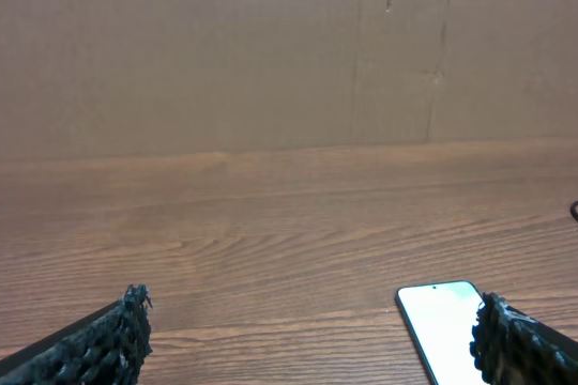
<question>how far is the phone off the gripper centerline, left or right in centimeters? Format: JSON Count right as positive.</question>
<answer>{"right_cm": 10.8}</answer>
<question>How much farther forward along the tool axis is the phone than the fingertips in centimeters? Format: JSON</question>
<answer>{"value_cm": 16.1}</answer>
